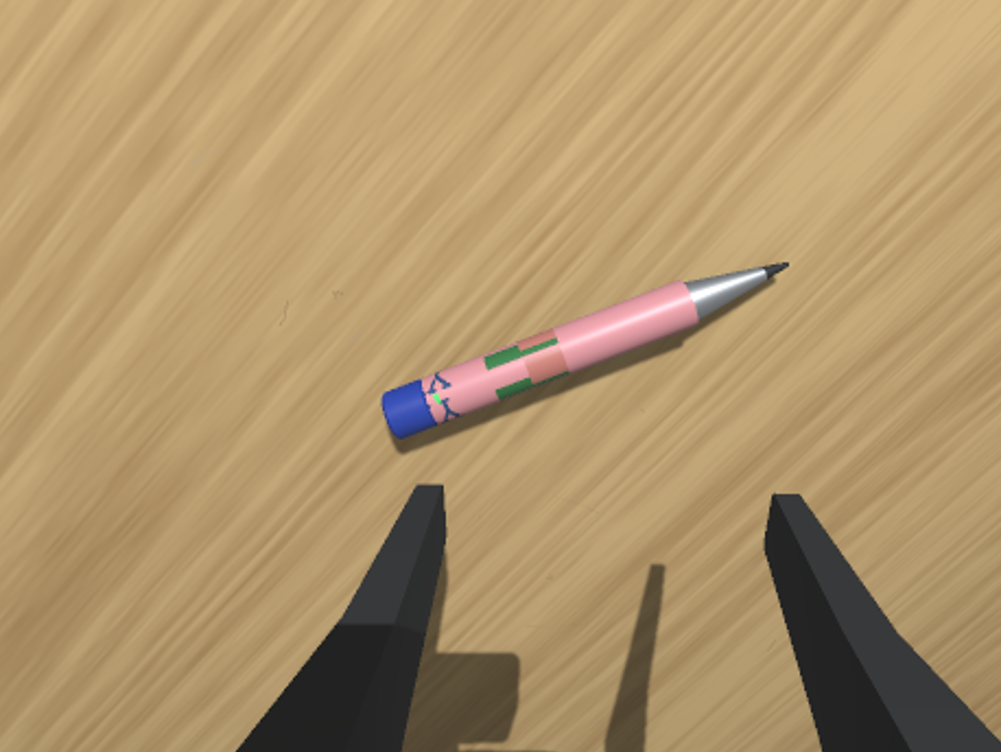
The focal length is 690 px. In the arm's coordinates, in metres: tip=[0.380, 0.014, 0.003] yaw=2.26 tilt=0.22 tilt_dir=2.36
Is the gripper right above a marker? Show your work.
Marker: at (562, 350)
Going straight down, the gripper lands at: (548, 367)
Gap right in the image ≈ 0.002 m
Gap up in the image ≈ 0.014 m
Image right, in the arm's axes = (cos(yaw), sin(yaw)) = (cos(2.26), sin(2.26)) = (-0.636, 0.772)
Image up, in the arm's axes = (-sin(yaw), cos(yaw)) = (-0.772, -0.636)
Move = gap right * image right + gap up * image up = 0.002 * (-0.636, 0.772) + 0.014 * (-0.772, -0.636) = (-0.012, -0.007) m
Goal = tip + move = (0.380, 0.014) + (-0.012, -0.007) = (0.368, 0.007) m
Distance to move = sqrt((-0.012)^2 + (-0.007)^2) = 0.014 m
Lined up (within 0.02 m)? 0.014 < 0.02, so yes
